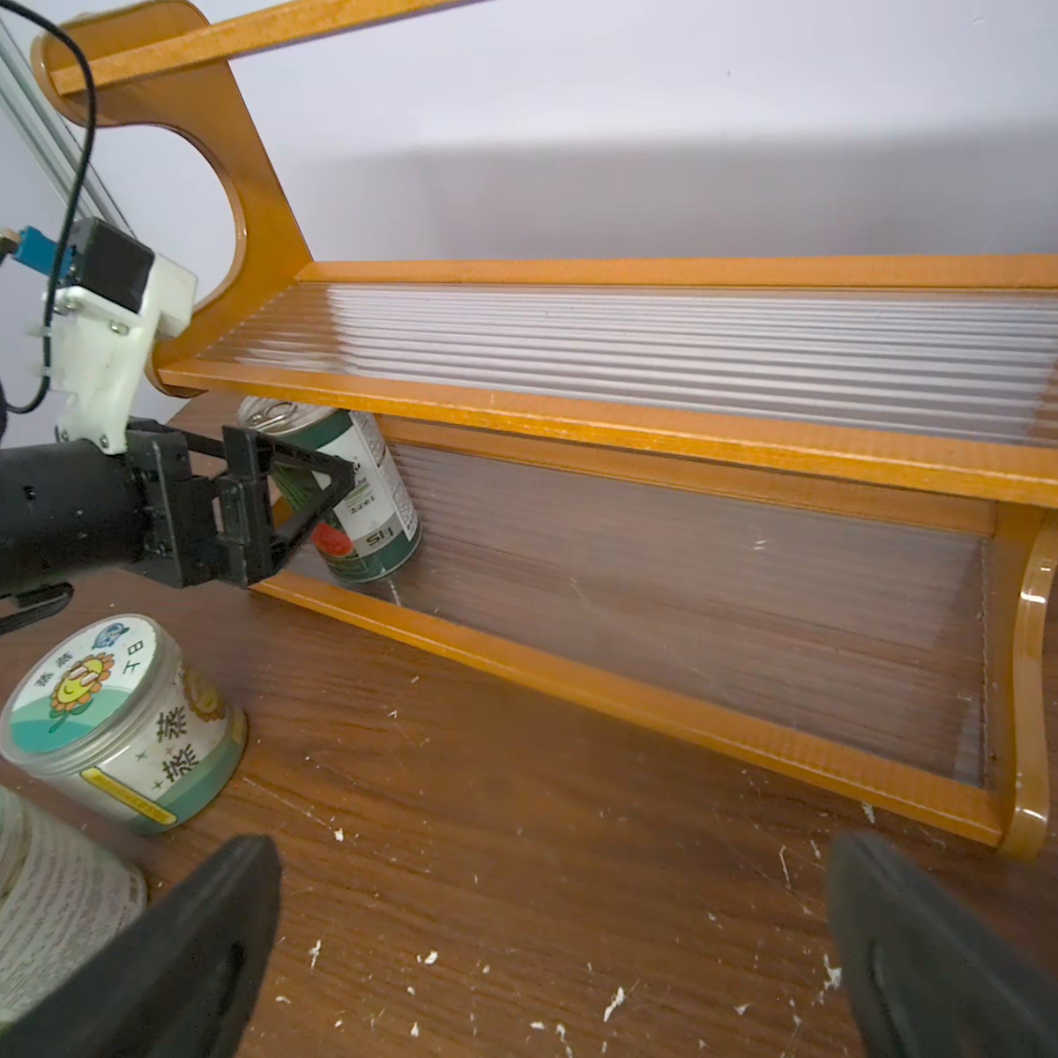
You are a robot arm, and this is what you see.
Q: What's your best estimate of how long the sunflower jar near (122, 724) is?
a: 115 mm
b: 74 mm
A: a: 115 mm
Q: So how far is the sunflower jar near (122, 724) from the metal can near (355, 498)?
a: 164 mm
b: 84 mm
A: a: 164 mm
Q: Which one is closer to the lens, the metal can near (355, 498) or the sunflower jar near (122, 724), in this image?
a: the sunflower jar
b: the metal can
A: a: the sunflower jar
